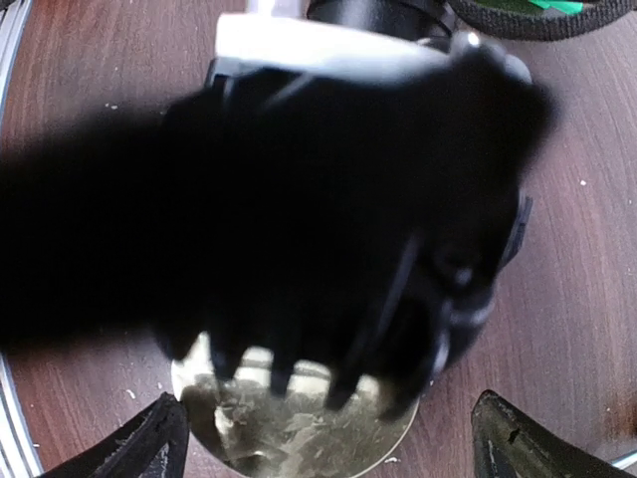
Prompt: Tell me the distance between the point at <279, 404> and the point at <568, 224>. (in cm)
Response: 19.2 centimeters

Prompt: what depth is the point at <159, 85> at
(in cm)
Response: 18.0 centimeters

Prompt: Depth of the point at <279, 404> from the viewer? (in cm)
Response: 9.8 centimeters

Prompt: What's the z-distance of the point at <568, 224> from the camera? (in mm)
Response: 172 millimeters

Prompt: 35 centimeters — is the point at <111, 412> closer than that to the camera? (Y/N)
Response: Y

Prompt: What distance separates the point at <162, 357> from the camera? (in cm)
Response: 16.0 centimeters

